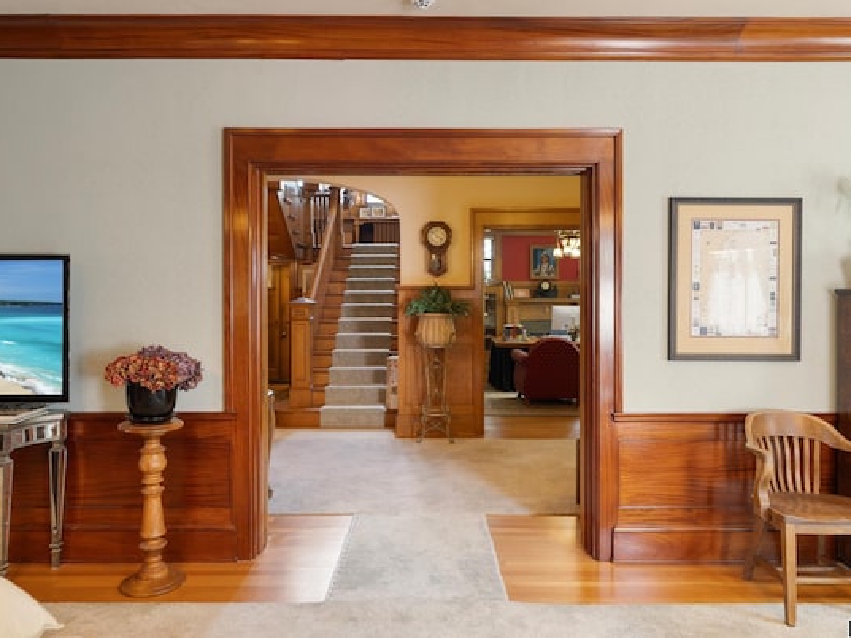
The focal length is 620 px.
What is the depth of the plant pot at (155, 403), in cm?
288.5
